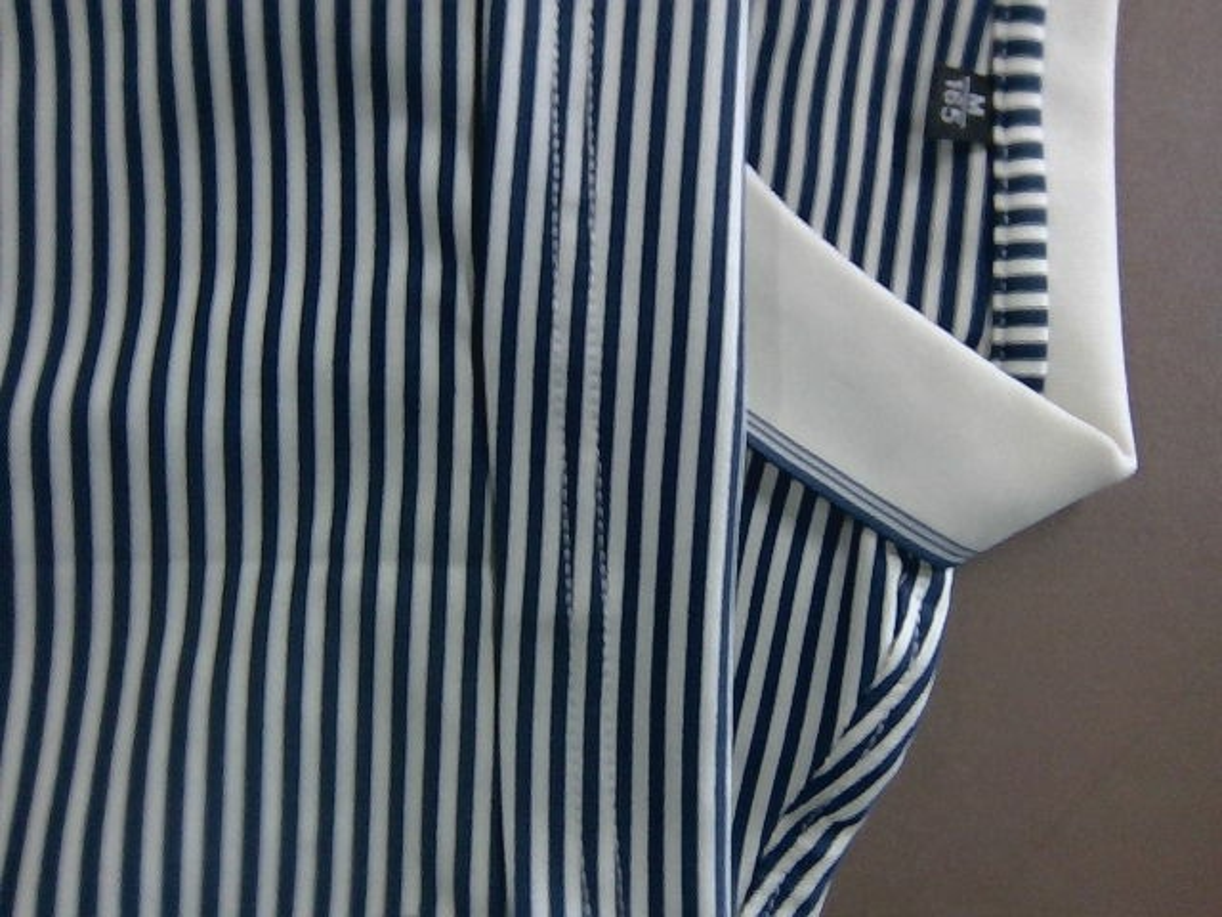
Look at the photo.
Q1. What is the distance between the camera and the small dark label in m? Roughly is fine.
A1. 0.17 m

